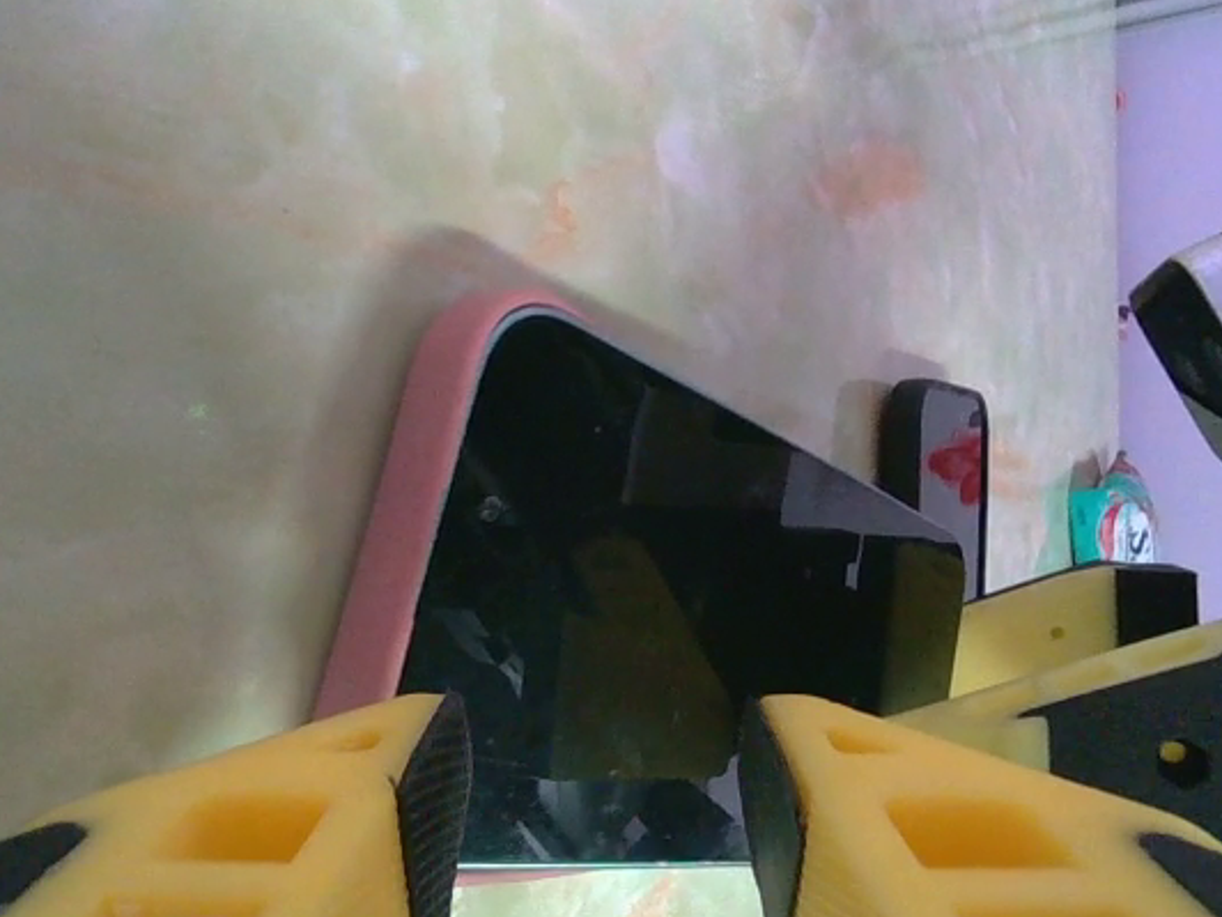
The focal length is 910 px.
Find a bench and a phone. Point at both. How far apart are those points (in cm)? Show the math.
Bench: pixel (203, 122), depth ≈ 9.6 cm
Phone: pixel (639, 607), depth ≈ 13.3 cm
Offset in the image plane ≈ 7.7 cm
Depth offset = 13.3 - 9.6 = 3.7 cm
Total distance = √(offset in the image plane² + depth offset²) = √(7.7² + 3.7²) = 8.5 cm
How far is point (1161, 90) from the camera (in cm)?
69.5
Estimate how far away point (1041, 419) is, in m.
0.444
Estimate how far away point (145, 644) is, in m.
0.091
